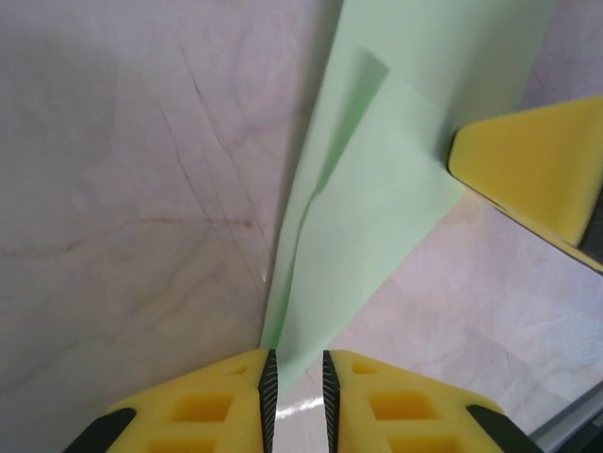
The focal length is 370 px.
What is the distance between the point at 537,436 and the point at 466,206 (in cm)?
24.5

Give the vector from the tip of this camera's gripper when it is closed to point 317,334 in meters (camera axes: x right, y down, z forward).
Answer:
(0.005, -0.004, 0.014)

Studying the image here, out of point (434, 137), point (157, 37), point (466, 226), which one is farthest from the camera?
point (466, 226)

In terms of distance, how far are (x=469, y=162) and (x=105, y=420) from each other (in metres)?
0.104

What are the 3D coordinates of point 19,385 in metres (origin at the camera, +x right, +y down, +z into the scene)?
(-0.050, 0.028, 0.066)

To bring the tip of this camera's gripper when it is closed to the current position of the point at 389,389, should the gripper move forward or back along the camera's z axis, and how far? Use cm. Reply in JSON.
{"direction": "back", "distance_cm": 2.3}

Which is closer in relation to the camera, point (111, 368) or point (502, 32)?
point (111, 368)

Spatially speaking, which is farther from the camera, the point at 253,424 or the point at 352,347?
the point at 352,347

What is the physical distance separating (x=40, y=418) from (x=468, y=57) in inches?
5.60

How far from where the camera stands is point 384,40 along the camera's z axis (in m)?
0.093

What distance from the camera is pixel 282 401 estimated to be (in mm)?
106

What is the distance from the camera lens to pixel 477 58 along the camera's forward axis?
11.6 cm

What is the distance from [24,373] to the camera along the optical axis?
2.59 inches

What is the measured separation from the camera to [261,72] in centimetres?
7.7

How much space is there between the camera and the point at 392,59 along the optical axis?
96 millimetres

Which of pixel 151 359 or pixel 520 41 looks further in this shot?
pixel 520 41

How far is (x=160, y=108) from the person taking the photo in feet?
0.221

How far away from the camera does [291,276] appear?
9.5cm

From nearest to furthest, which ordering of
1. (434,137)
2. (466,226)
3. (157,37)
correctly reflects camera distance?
(157,37), (434,137), (466,226)

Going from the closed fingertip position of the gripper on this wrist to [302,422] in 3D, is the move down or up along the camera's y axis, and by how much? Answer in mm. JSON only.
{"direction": "down", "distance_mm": 25}

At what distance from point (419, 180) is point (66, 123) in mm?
94

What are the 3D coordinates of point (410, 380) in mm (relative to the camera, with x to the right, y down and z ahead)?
(22, 30, 72)

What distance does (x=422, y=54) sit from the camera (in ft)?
0.334

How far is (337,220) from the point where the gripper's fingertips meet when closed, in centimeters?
3.9

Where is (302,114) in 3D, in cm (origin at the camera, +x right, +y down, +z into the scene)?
(0.2, -2.6, 8.5)

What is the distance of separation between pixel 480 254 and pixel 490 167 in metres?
0.063

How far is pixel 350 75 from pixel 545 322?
20.7 centimetres
